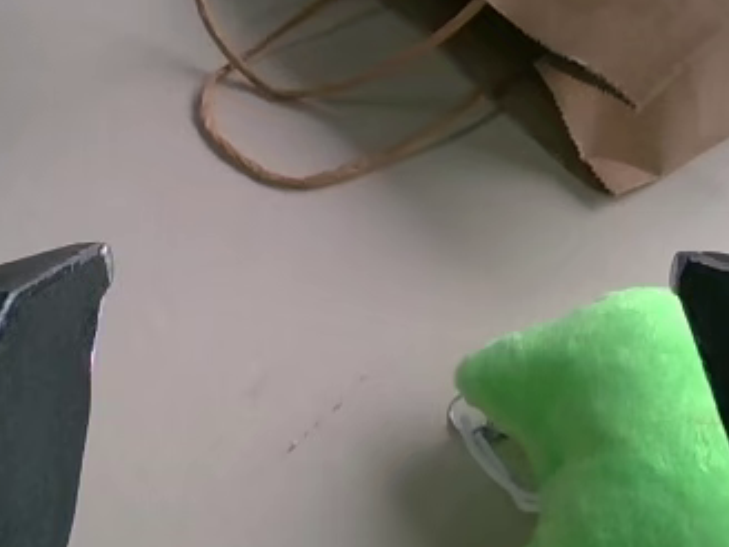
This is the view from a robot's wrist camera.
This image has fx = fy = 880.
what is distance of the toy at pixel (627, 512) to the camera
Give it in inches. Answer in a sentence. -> The toy at pixel (627, 512) has a depth from the camera of 6.9 in.
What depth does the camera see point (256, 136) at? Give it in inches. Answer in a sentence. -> The camera is separated from point (256, 136) by 12.1 in.
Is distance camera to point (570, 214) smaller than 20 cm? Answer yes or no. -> No
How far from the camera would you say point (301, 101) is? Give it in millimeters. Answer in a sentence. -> From the viewpoint of this photo, point (301, 101) is 317 mm away.
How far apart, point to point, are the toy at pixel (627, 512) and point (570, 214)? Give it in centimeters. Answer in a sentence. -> A straight line from the toy at pixel (627, 512) to point (570, 214) would be 12.6 cm long.
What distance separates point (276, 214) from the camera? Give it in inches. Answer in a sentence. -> Seen from the camera, point (276, 214) lies at a depth of 11.2 in.
